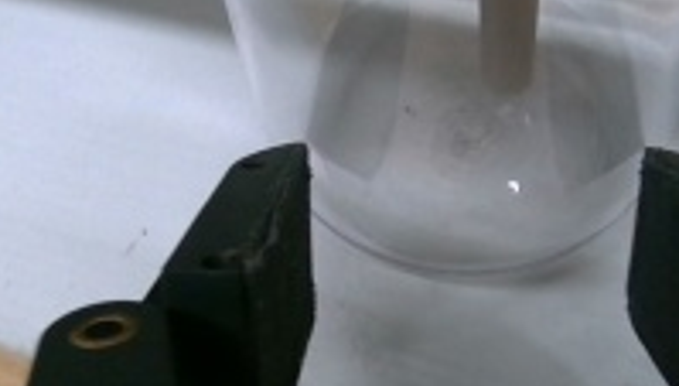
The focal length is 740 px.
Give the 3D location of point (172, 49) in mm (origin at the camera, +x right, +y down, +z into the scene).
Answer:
(-37, -32, 170)

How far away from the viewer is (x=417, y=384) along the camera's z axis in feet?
0.395

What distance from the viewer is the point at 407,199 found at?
0.369ft

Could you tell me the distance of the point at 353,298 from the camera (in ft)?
0.428

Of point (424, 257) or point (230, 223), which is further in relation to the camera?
point (424, 257)

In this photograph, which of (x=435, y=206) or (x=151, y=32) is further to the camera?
(x=151, y=32)

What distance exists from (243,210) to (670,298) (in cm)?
5.2

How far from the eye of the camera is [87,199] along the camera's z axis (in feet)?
0.494

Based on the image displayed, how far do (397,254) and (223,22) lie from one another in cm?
7.4

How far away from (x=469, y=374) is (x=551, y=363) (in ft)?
0.044

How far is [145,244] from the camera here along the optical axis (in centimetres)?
14.3

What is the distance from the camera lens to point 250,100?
158mm

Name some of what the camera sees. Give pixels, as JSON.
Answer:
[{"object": "clear plastic cup", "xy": [441, 29]}]

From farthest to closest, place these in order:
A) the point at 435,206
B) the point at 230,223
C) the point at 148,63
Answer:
the point at 148,63
the point at 435,206
the point at 230,223

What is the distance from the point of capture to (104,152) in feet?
0.513

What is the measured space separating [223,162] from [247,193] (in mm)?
63

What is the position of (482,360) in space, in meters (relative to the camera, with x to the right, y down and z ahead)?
(0.024, 0.027, 0.121)

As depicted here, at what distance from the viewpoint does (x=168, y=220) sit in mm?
145
